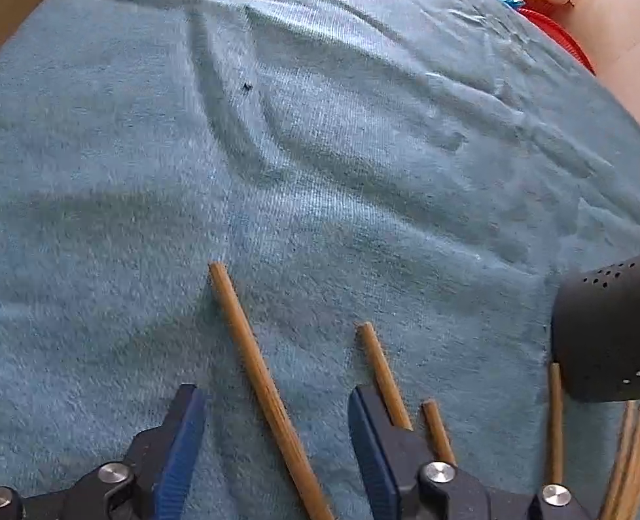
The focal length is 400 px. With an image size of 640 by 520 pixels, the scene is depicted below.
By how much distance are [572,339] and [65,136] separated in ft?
0.834

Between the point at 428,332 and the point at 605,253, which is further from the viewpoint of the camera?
the point at 605,253

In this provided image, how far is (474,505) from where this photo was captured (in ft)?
0.204

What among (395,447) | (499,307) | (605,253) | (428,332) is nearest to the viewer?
(395,447)

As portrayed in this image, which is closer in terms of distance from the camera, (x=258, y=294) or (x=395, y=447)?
(x=395, y=447)

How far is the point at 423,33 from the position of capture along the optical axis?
0.240 m

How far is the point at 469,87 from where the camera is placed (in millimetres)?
236

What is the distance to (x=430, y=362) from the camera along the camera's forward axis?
0.519ft

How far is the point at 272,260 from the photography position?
0.146 m

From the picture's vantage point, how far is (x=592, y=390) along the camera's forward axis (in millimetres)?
173

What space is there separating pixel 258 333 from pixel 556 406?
0.160 metres

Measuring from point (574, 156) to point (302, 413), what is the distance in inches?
11.25

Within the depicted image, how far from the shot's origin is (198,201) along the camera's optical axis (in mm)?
143

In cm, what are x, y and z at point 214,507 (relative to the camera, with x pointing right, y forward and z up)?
(-3.3, 11.0, -8.1)

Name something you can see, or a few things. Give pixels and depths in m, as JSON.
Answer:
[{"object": "blue towel", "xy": [123, 182], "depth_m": 0.134}]

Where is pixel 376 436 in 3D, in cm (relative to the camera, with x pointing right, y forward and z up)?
(1.4, 8.7, -4.1)

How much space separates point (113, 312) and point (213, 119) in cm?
8.8

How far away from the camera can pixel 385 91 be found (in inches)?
7.93
